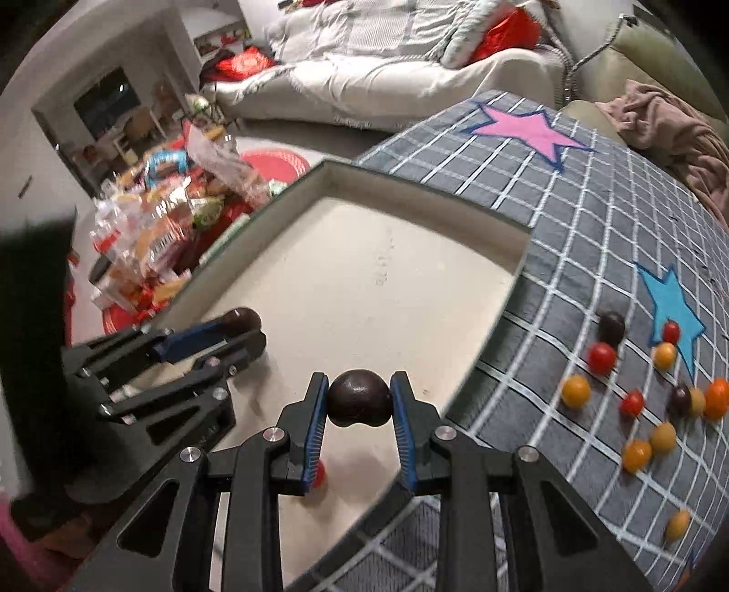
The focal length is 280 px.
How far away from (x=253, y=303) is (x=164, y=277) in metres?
0.395

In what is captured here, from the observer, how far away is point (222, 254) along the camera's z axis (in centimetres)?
21.7

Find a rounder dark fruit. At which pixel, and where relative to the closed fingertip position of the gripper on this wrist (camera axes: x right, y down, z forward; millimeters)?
(360, 397), offset (0, -3, -23)

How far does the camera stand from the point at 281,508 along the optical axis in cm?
13.8

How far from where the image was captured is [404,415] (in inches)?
3.50

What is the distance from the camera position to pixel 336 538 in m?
0.124

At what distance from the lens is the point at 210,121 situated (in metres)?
1.720

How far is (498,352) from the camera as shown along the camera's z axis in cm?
16.5

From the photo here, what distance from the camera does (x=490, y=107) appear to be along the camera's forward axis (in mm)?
347

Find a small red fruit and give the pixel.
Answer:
(318, 474)

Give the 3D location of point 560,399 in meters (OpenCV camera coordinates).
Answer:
(0.131, 0.057, 0.140)

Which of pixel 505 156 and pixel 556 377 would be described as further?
pixel 505 156

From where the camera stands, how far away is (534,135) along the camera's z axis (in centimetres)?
29.1

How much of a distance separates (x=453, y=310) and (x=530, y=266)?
80mm

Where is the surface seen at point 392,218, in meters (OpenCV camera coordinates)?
(0.030, -0.081, 0.236)

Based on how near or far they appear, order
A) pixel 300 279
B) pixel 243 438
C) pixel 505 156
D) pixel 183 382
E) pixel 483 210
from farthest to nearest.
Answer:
1. pixel 505 156
2. pixel 300 279
3. pixel 483 210
4. pixel 243 438
5. pixel 183 382

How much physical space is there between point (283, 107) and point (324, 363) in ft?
6.054

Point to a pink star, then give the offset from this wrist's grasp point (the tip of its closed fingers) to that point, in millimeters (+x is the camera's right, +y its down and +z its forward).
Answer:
(529,128), offset (264, -320, 175)

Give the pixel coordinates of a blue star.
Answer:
(672, 310)

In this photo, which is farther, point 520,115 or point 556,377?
point 520,115

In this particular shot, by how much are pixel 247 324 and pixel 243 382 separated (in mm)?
47

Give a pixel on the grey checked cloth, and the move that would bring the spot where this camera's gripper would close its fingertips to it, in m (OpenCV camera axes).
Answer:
(547, 237), offset (0.167, -0.102, 0.072)
